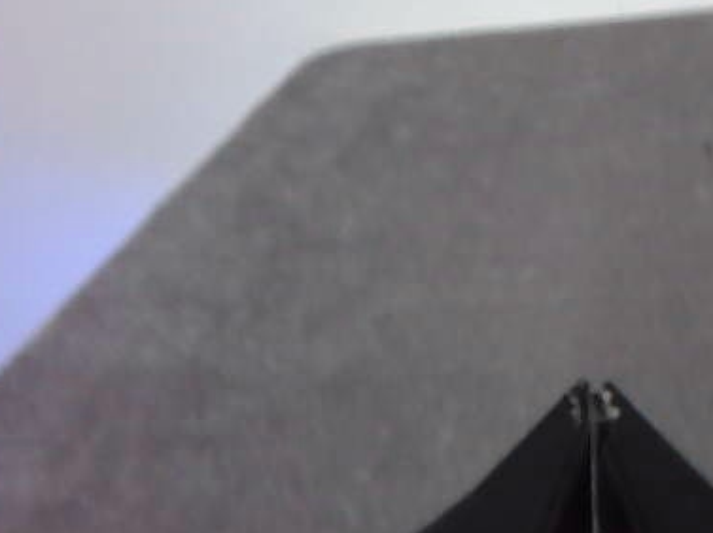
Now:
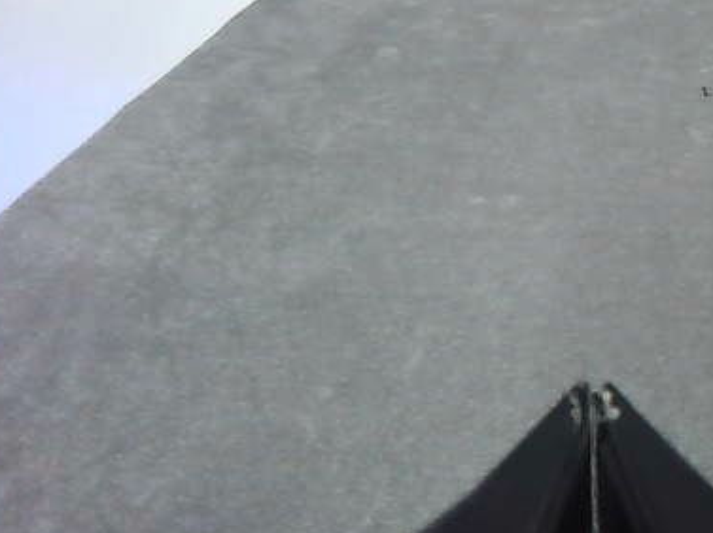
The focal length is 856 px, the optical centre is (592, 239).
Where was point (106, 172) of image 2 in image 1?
[145, 272]
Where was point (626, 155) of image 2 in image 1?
[636, 219]
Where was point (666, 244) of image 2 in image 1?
[679, 306]
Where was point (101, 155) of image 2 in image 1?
[138, 256]
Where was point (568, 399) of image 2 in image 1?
on the gripper
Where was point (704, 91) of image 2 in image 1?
[707, 148]
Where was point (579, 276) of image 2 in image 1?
[597, 344]
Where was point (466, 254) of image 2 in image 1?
[488, 329]
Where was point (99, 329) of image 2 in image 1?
[148, 429]
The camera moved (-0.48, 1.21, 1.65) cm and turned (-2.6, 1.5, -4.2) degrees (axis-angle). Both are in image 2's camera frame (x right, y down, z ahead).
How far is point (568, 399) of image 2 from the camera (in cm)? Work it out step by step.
In image 1: it moves with the camera, so can't triangulate
Estimated depth ≈ 12.5 cm
